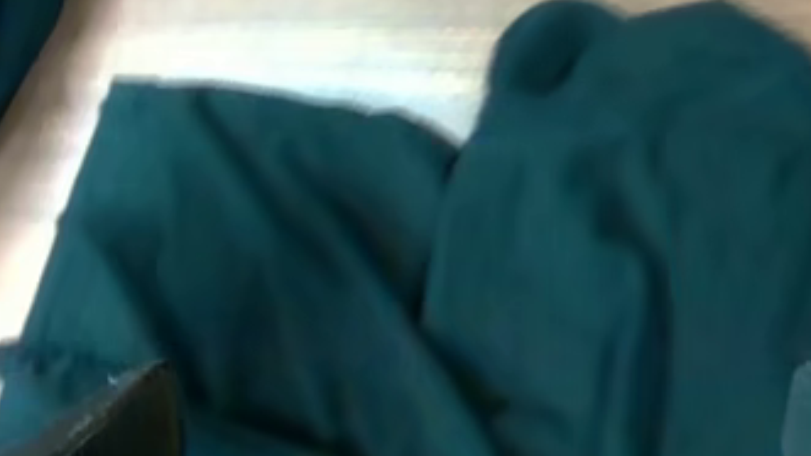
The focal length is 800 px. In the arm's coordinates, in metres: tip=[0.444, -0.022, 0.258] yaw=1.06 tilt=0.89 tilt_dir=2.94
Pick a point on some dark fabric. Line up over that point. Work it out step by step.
Dark fabric: at (486, 332)
Spot straight below the gripper: (732, 442)
Offset right in the image ≈ -0.106 m
Offset up in the image ≈ 0.047 m
Image right, in the arm's axes = (cos(yaw), sin(yaw)) = (cos(1.06), sin(1.06)) = (0.489, 0.872)
Image up, in the arm's axes = (-sin(yaw), cos(yaw)) = (-0.872, 0.489)
Move = offset right × image right + offset up × image up = -0.106 × (0.489, 0.872) + 0.047 × (-0.872, 0.489) = (-0.093, -0.069) m
New position = tip + move = (0.444, -0.022) + (-0.093, -0.069) = (0.351, -0.091) m
Distance to move = √((-0.093)² + (-0.069)²) = 0.116 m
Lined up before the move (within 0.02 m)? 0.116 ≥ 0.02, so no
